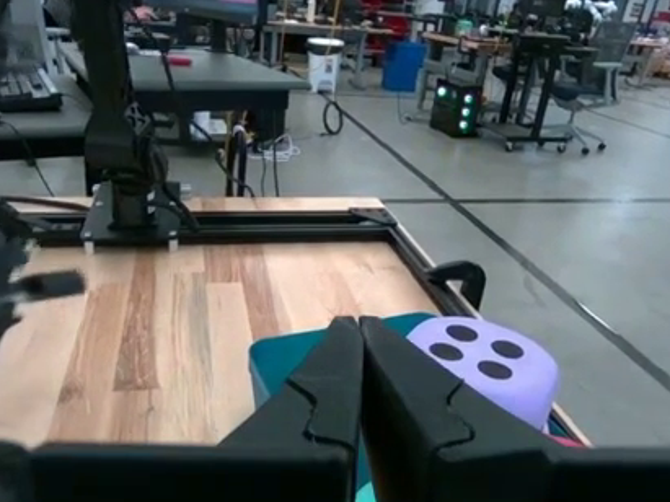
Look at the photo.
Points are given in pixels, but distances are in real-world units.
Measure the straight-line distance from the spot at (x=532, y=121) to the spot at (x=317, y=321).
A string stretched from the spot at (x=532, y=121) to the spot at (x=317, y=321) would measure 195.4 inches.

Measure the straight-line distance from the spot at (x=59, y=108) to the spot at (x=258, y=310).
A string stretched from the spot at (x=59, y=108) to the spot at (x=258, y=310) would measure 28.9 inches.

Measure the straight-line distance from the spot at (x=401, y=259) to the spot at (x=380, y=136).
A string stretched from the spot at (x=401, y=259) to the spot at (x=380, y=136) would measure 163.5 inches.

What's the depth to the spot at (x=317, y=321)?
The distance between the camera and the spot at (x=317, y=321) comes out to 23.1 inches.

